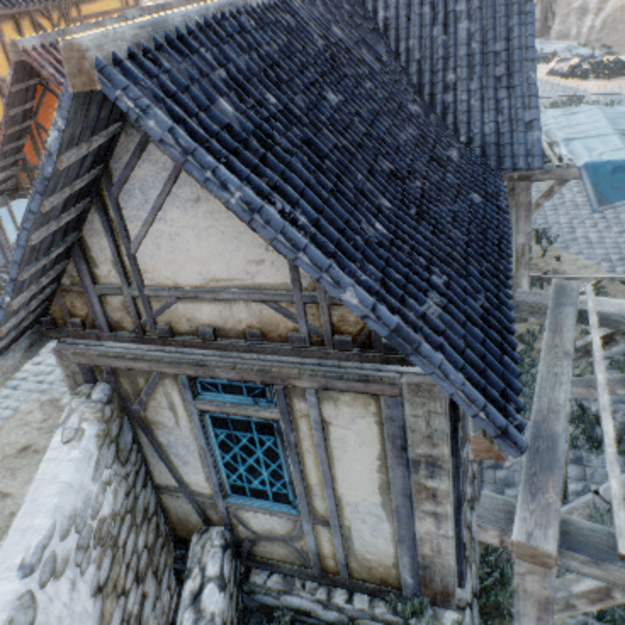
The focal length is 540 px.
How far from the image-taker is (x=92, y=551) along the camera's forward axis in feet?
16.8

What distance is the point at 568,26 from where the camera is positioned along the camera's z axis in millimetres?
55065

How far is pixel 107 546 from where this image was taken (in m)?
5.42

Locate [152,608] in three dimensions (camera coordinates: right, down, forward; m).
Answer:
(-1.79, 3.17, 6.41)

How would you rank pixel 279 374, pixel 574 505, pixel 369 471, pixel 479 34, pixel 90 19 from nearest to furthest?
pixel 279 374, pixel 369 471, pixel 574 505, pixel 479 34, pixel 90 19

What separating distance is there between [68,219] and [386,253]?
2724mm

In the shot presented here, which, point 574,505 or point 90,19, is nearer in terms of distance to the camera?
point 574,505

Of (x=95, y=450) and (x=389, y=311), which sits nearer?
(x=389, y=311)

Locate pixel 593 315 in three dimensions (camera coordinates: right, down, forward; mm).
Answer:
(2700, -32, 5653)

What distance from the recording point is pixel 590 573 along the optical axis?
12.9 ft

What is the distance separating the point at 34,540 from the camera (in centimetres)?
442

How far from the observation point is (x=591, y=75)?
23.5m

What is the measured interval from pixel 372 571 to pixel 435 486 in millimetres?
1614

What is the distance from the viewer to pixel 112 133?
409cm

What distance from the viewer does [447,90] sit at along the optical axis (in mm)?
8406

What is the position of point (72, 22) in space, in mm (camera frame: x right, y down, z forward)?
(-6537, -7861, 13181)

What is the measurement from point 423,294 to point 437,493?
205 centimetres

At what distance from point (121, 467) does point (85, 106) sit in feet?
12.5

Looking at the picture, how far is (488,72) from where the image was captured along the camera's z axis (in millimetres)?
8222

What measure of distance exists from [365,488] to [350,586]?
158 centimetres

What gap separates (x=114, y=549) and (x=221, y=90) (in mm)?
4462

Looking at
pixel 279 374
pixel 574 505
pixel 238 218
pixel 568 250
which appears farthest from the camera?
pixel 568 250

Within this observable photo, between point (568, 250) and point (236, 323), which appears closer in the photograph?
point (236, 323)
